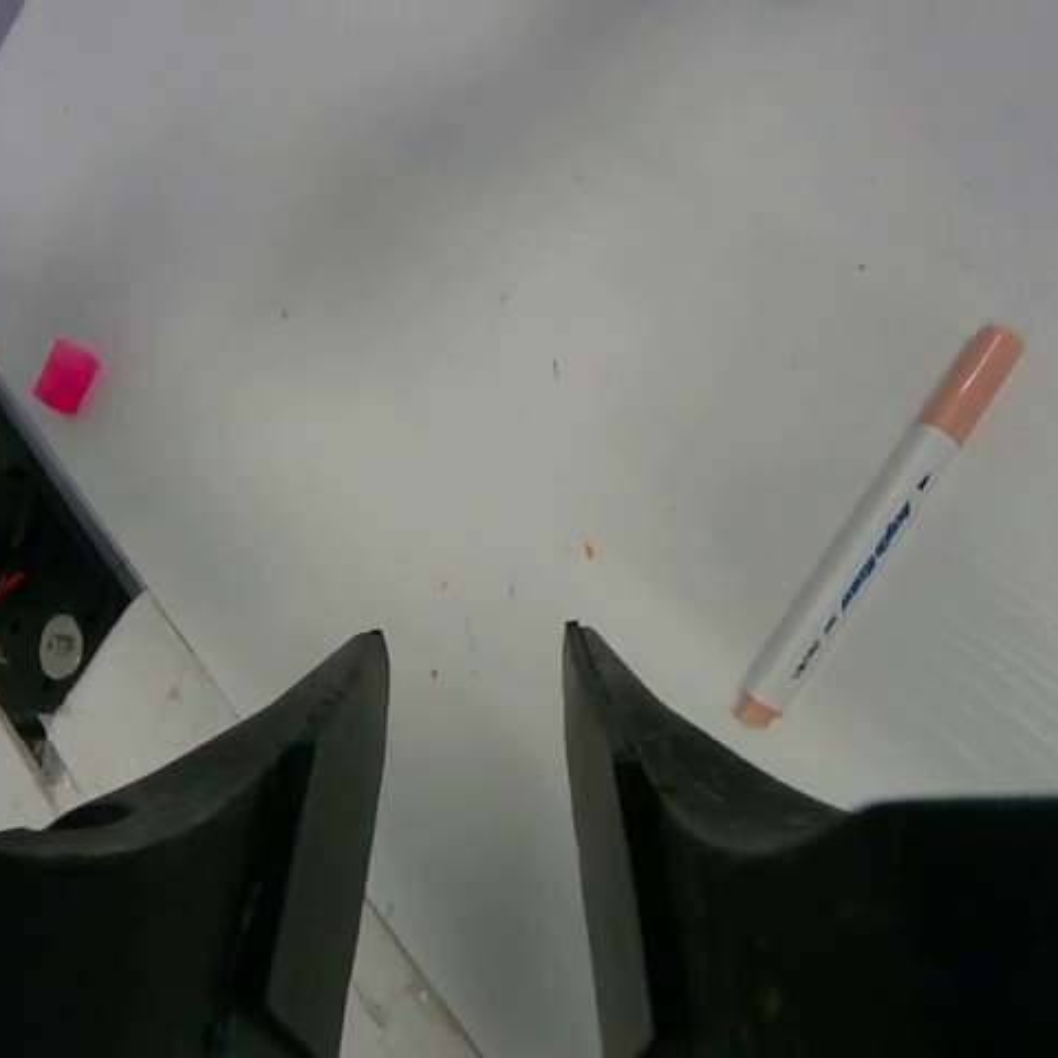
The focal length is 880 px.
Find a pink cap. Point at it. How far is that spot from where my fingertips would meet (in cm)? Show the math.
Where the fingertips would meet: pixel (473, 648), depth ≈ 14.9 cm
Pink cap: pixel (71, 369), depth ≈ 41.5 cm
Forward = object depth − fingertip depth = 41.5 − 14.9 = 26.6 cm
Right of the fingertips ≈ -20.3 cm
Down from the fingertips ≈ -9.9 cm
Total distance = √(forward² + right² + down²) = √(26.6² + (-20.3)² + (-9.9)²) = 34.9 cm
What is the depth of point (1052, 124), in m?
0.23
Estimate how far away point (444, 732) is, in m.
0.29
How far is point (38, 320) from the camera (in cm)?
45.7
